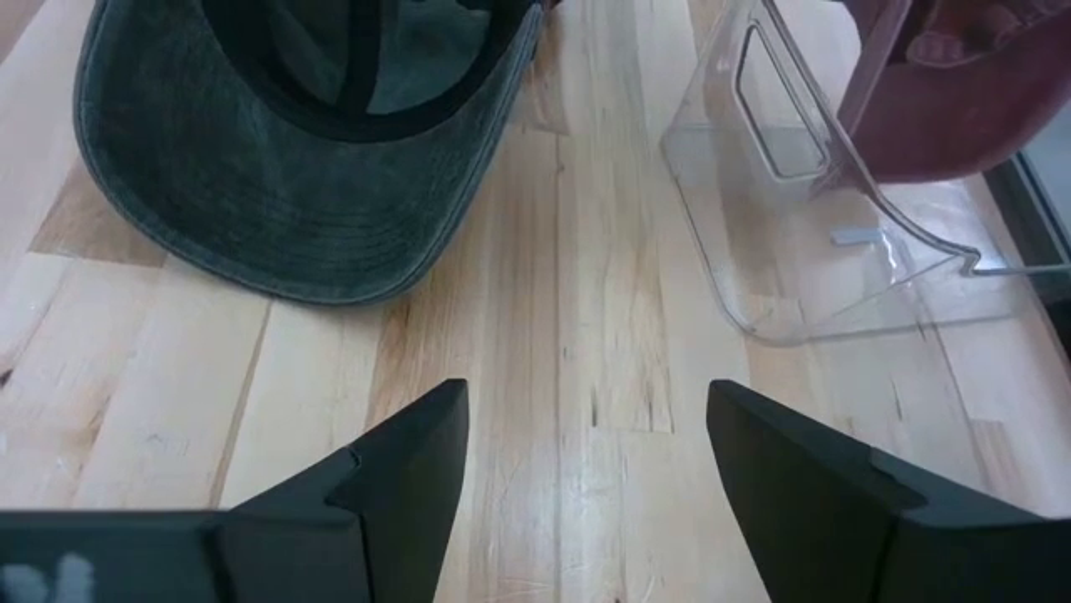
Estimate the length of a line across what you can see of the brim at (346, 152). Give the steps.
Real size ~ 14.1 cm
Edges: (83, 149), (491, 155)
Size in the image = sqrt((491 - 83)**2 + (155 - 149)**2) = 408 px
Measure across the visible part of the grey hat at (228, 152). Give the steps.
Real size ~ 14.2 cm
Edges: (82, 152), (492, 152)
Size in the image = 492 - 82 = 410 px
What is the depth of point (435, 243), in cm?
19.6
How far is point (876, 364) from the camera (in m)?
0.29
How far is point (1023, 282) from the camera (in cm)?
34.8
